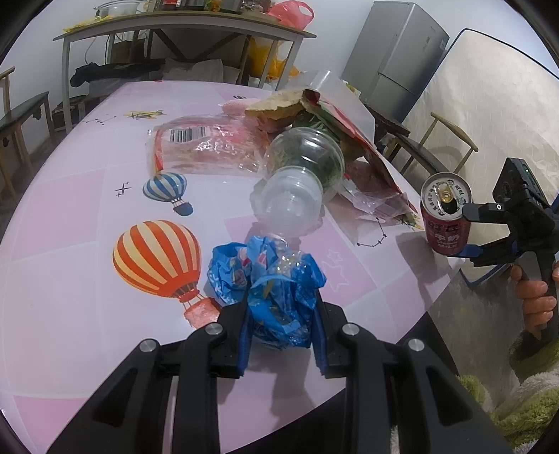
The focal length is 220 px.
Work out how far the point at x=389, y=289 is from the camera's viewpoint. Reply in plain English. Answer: The z-distance from the camera to the point at x=389, y=289 is 172 mm.
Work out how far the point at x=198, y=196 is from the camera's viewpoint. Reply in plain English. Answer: The z-distance from the camera to the point at x=198, y=196 is 178 mm.
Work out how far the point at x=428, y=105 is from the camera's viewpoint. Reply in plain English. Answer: The z-distance from the camera to the point at x=428, y=105 is 1327 mm.
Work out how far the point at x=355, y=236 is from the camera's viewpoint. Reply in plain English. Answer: The z-distance from the camera to the point at x=355, y=236 is 205 mm.
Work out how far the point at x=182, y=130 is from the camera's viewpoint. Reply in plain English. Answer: The z-distance from the camera to the point at x=182, y=130 is 198 mm.
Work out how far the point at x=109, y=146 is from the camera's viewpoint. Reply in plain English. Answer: The z-distance from the camera to the point at x=109, y=146 is 192 mm.
